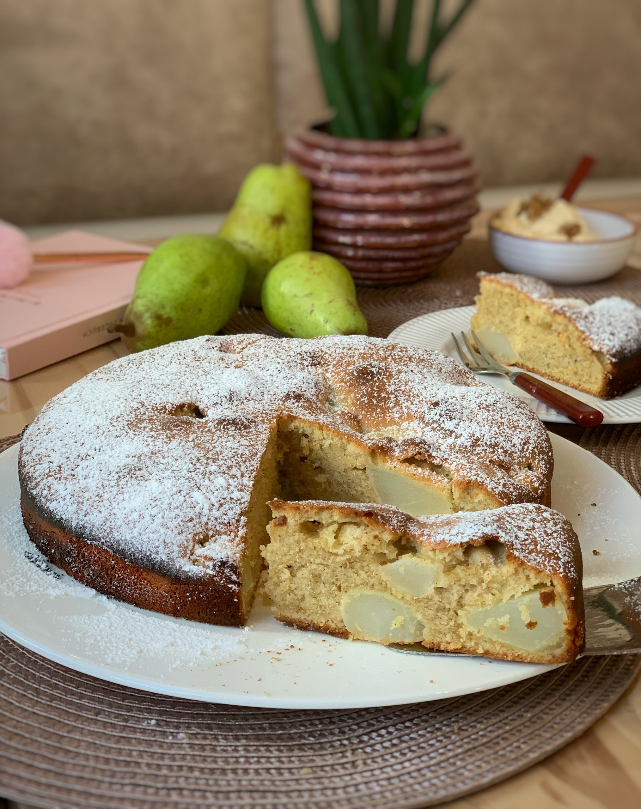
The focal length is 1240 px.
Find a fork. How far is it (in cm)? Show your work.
Position in the image: (526, 383)
Opposite edges: (452, 338), (601, 422)
Span in pixels = sqrt((601 - 452)^2 + (422 - 338)^2) = 171 px
Real span: about 9.3 cm
Depth = focal length * real span / span in pixels = 1240 * 9.3 / 171 = 67.4 cm
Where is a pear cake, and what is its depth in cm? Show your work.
Position in the image: (253, 443)
Opposite edges: (22, 496), (528, 411)
Span in pixels = sqrt((528 - 22)^2 + (496 - 411)^2) = 513 px
Real span: about 23.8 cm
Depth = focal length * real span / span in pixels = 1240 * 23.8 / 513 = 57.5 cm
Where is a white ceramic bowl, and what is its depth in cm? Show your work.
Position in the image: (569, 252)
Opposite edges: (496, 258), (632, 243)
Span in pixels = sqrt((632 - 496)^2 + (258 - 243)^2) = 137 px
Real span: about 9.8 cm
Depth = focal length * real span / span in pixels = 1240 * 9.8 / 137 = 88.7 cm
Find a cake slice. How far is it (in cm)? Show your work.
Position in the image: (430, 578)
Opposite edges: (265, 558), (580, 594)
Span in pixels = sqrt((580 - 265)^2 + (594 - 558)^2) = 317 px
Real span: about 13.1 cm
Depth = focal length * real span / span in pixels = 1240 * 13.1 / 317 = 51.2 cm
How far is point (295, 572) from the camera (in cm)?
52.6
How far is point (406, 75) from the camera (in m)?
0.862
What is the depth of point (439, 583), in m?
0.505
